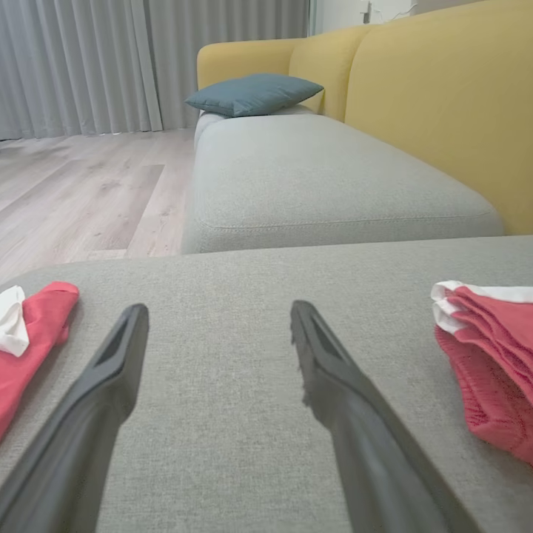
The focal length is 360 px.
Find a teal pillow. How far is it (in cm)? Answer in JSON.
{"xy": [253, 95], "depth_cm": 155.8}
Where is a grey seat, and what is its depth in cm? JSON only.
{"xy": [320, 178], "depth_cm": 69.1}
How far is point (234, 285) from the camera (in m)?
0.368
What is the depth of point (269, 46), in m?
2.504
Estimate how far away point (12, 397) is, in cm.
23.7
